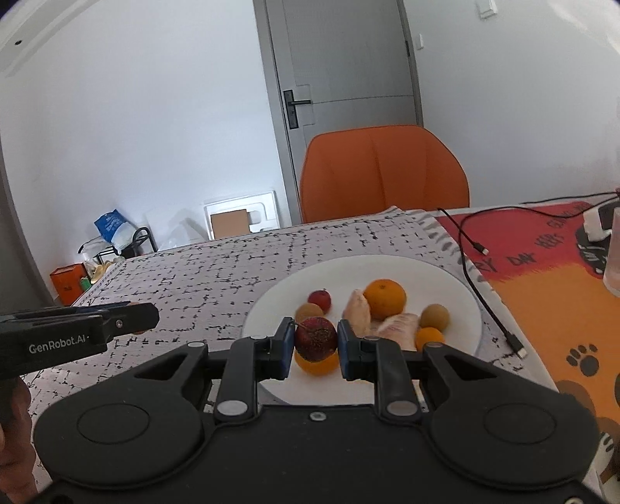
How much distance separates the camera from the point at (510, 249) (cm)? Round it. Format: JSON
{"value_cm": 37}
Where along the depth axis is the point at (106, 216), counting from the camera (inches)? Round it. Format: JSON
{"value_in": 63}
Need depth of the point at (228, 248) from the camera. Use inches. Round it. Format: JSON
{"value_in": 20}
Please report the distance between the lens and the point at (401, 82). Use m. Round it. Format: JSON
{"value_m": 1.46}
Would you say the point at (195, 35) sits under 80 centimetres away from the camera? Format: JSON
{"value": false}
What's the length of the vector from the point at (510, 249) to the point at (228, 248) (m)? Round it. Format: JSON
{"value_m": 0.48}
